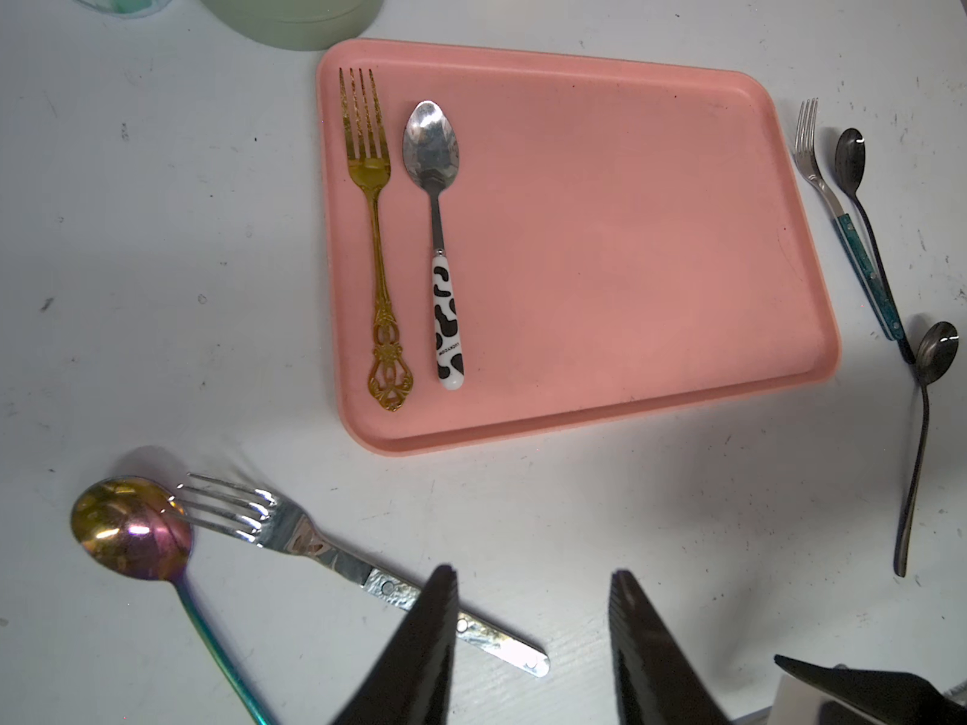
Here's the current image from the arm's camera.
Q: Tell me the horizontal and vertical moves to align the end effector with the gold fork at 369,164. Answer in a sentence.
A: To center the gold fork at 369,164 on the tool axis, the gripper moves 112 mm left and 71 mm up.
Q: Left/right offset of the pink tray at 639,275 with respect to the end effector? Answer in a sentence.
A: For the fingers to line up with the pink tray at 639,275, the hand should shift 78 mm right.
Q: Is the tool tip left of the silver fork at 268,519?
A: no
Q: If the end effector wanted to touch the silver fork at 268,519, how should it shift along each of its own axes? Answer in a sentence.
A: The hand-frame displacement from the fingertips to the silver fork at 268,519 is 147 mm left, 88 mm down and 98 mm forward.
